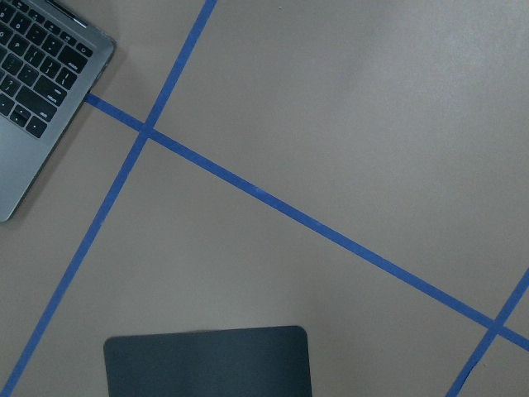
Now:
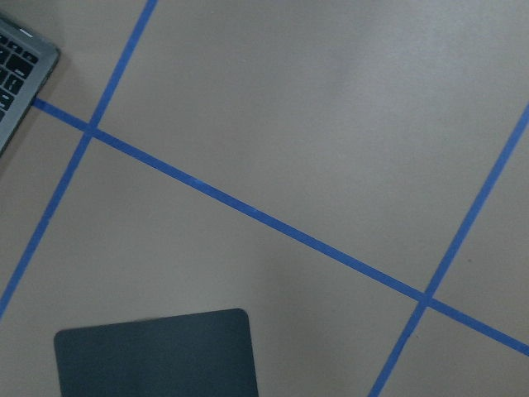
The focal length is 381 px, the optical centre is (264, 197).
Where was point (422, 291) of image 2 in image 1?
[493, 318]
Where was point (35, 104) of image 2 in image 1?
[88, 100]
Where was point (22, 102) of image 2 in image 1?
[75, 98]
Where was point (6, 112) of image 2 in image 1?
[58, 107]
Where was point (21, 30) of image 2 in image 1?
[74, 19]
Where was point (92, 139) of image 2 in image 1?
[149, 140]
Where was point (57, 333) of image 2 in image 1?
[107, 340]
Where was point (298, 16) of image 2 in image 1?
[378, 13]
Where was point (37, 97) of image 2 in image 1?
[91, 92]
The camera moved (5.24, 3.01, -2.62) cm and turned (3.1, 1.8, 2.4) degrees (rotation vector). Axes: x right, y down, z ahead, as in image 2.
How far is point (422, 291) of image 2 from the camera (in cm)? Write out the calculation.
Match in image 1: (493, 318)
Lens distortion: small
Corrected for the turn = (493, 318) rotated by (-3.1, -1.8, -2.4) degrees = (486, 329)
Disparity in x = 486 − 422 = 64 px
Pixels from centre = 486 − 264 = 222 px
Depth = (focal length × move right − pixels from centre × move ahead) / disparity = (381 × 5.24 − 222 × (-2.62)) / 64 = (1996.44 − (-581.64)) / 64 = 2578.08 / 64 = 40.3 cm
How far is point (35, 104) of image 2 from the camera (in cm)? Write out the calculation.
Match in image 1: (88, 100)
Lens distortion: small
Corrected for the turn = (88, 100) rotated by (-3.1, -1.8, -2.4) degrees = (72, 128)
Disparity in x = 72 − 35 = 37 px
Pixels from centre = 72 − 264 = -192 px
Depth = (focal length × move right − pixels from centre × move ahead) / disparity = (381 × 5.24 − (-192) × (-2.62)) / 37 = (1996.44 − 503.04) / 37 = 1493.4 / 37 = 40.4 cm
